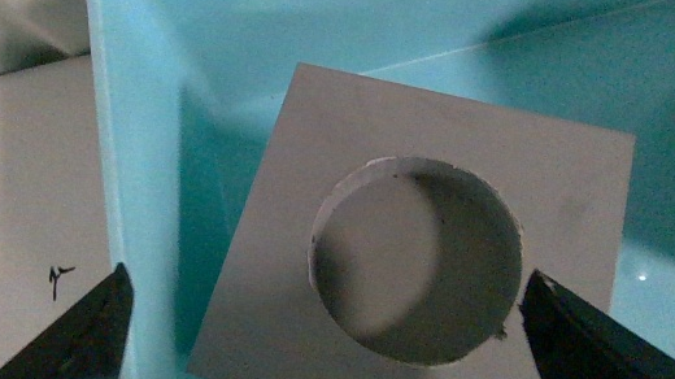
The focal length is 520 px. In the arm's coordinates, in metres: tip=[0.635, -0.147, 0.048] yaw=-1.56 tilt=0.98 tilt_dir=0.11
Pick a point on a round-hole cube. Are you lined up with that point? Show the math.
Round-hole cube: pixel (413, 278)
Spot straight below the gripper: (319, 303)
Error right in the image ≈ 0.023 m
Error up in the image ≈ 0.007 m
Image right, in the arm's axes = (cos(yaw), sin(yaw)) = (cos(-1.56), sin(-1.56)) = (0.011, -1.000)
Image up, in the arm's axes = (-sin(yaw), cos(yaw)) = (1.000, 0.011)
Move = error right · image right + error up · image up = 0.023 · (0.011, -1.000) + 0.007 · (1.000, 0.011) = (0.007, -0.023) m
Goal = tip + move = (0.635, -0.147) + (0.007, -0.023) = (0.642, -0.170) m
Distance to move = √(0.007² + (-0.023)²) = 0.024 m
Lined up (within 0.02 m)? 0.024 ≥ 0.02, so no
